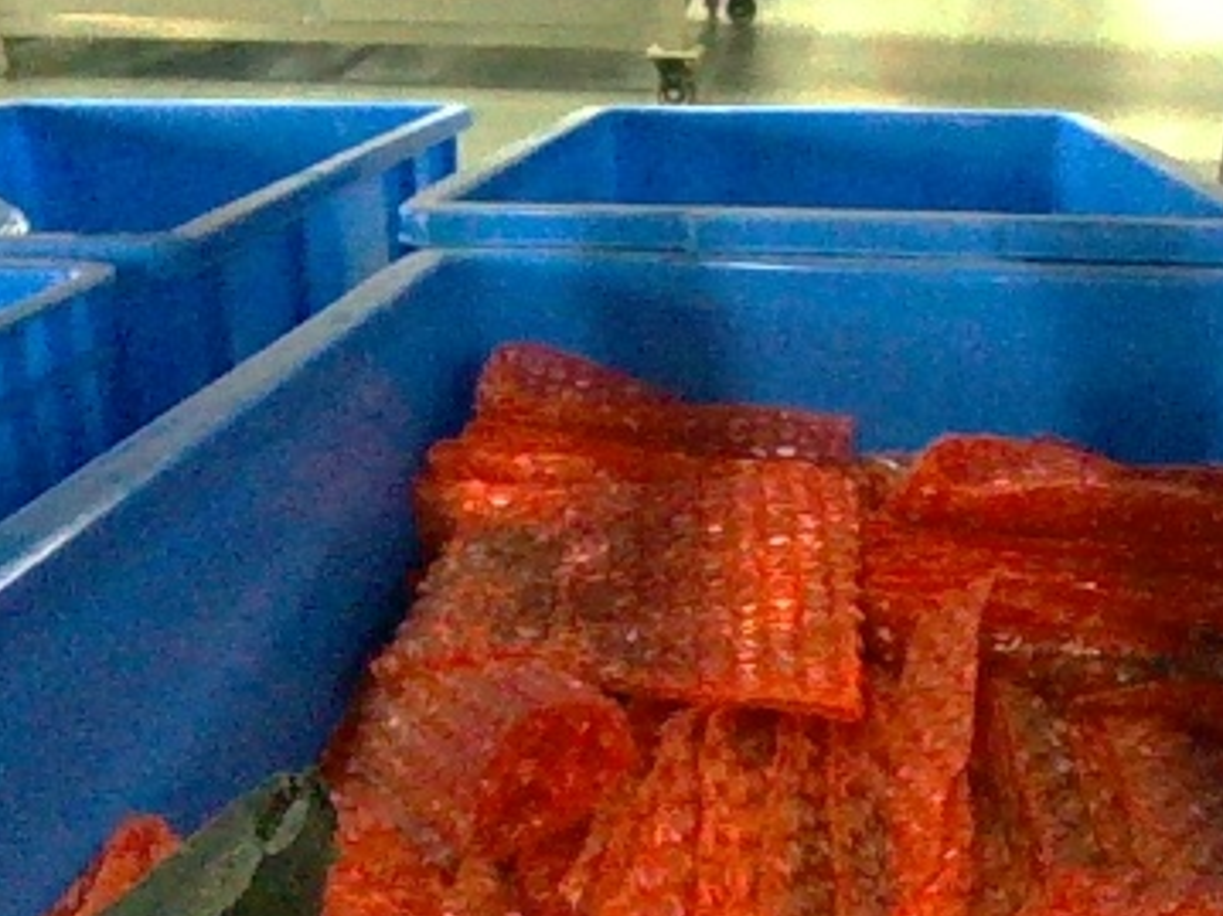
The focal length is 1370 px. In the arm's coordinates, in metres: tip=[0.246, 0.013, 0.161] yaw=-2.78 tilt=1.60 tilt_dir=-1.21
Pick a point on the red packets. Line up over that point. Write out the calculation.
Red packets: pixel (829, 784)
Spot straight below the gripper: below the image
Gap right in the image ≈ 0.010 m
Gap up in the image ≈ 0.201 m
Image right, in the arm's axes = (cos(yaw), sin(yaw)) = (cos(-2.78), sin(-2.78)) = (-0.935, -0.354)
Image up, in the arm's axes = (-sin(yaw), cos(yaw)) = (0.354, -0.935)
Move = gap right * image right + gap up * image up = 0.010 * (-0.935, -0.354) + 0.201 * (0.354, -0.935) = (0.062, -0.191) m
Target = tip + move = (0.246, 0.013) + (0.062, -0.191) = (0.308, -0.178) m
Length of the move = sqrt(0.062^2 + (-0.191)^2) = 0.201 m
Already lined up (within 0.02 m)? 0.201 >= 0.02, so no
